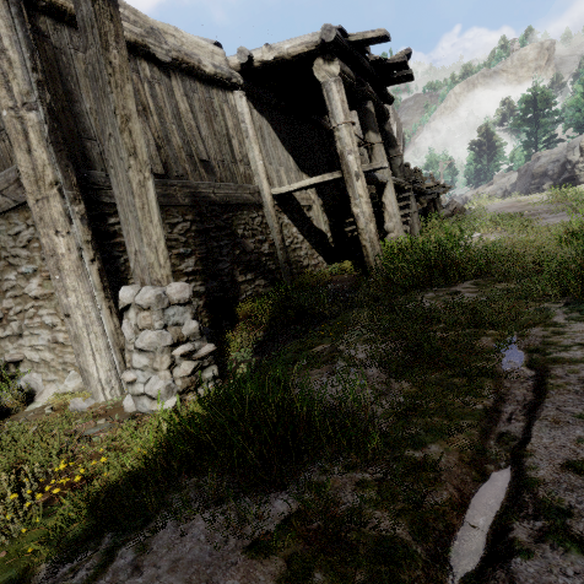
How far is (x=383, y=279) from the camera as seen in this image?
22.5ft

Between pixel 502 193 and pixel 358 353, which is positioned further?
pixel 502 193

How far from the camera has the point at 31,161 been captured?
4581 mm

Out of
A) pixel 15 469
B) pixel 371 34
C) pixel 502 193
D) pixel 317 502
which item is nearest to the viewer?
pixel 317 502

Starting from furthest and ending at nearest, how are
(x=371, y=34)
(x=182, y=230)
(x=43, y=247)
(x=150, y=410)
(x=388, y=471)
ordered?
(x=371, y=34)
(x=182, y=230)
(x=43, y=247)
(x=150, y=410)
(x=388, y=471)

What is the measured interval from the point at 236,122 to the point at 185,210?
10.3 ft

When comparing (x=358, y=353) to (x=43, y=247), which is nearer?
(x=358, y=353)

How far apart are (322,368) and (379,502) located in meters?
1.90

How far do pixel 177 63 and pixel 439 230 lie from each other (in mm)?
8280

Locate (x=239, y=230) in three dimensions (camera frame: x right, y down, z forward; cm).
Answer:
(-102, -120, 799)

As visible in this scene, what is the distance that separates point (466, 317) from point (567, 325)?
941 millimetres

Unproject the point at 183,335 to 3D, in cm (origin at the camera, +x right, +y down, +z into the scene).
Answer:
(-110, 46, 402)

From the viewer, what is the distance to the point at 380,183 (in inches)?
379

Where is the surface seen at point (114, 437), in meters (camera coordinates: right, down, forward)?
(-1.56, 1.29, 3.43)

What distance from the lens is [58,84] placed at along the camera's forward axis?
5.37m

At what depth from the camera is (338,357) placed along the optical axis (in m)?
3.89

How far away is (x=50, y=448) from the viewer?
11.1 feet

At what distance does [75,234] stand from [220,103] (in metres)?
5.07

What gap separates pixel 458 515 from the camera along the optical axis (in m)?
1.73

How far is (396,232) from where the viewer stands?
1020cm

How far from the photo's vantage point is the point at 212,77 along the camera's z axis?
8296 mm

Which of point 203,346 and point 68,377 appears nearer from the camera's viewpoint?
point 203,346

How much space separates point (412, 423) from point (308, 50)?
26.6 feet
